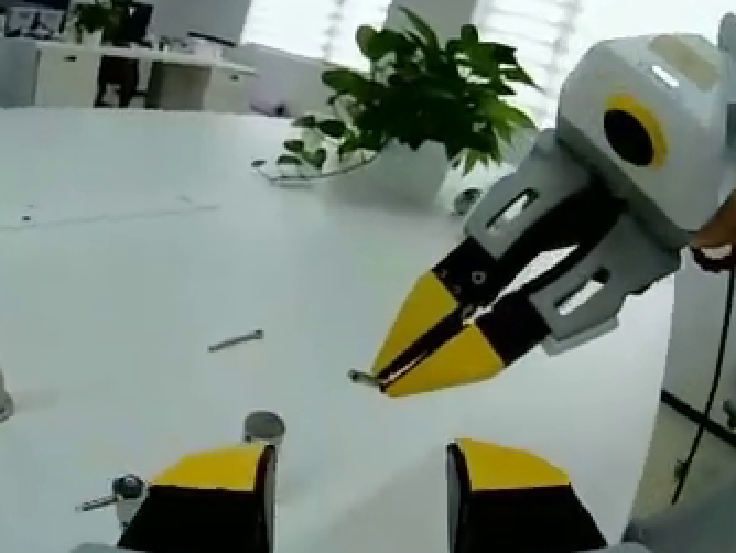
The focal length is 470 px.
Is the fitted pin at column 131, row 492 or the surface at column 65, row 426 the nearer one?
fitted pin at column 131, row 492

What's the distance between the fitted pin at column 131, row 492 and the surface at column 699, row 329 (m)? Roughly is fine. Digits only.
2.4

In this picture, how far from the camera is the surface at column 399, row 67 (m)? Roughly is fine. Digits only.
0.8

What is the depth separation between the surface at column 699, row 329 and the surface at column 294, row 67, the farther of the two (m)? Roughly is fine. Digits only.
1.5

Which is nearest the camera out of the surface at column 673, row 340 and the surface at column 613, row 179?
surface at column 613, row 179

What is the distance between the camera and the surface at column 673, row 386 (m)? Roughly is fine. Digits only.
1.9

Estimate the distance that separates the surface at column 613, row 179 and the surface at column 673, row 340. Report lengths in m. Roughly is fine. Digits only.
2.3

